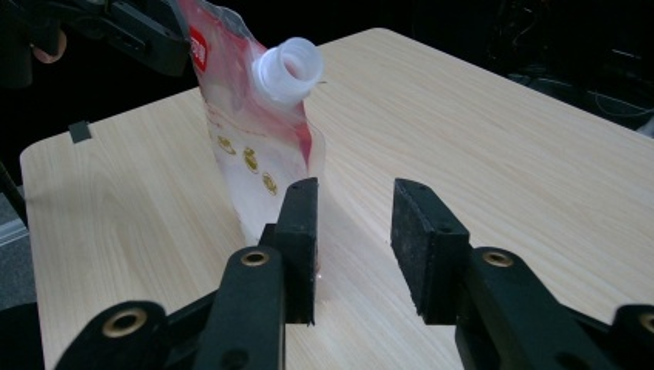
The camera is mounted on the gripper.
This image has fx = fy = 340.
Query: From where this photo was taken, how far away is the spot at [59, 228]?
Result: The spot at [59, 228] lies at roughly 31.6 cm from the camera.
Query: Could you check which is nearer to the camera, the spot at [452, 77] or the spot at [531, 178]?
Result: Of the two, the spot at [452, 77] and the spot at [531, 178], the one nearest the camera is the spot at [531, 178].
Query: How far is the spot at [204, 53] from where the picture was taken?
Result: By my estimate, the spot at [204, 53] is 16.9 cm from the camera.
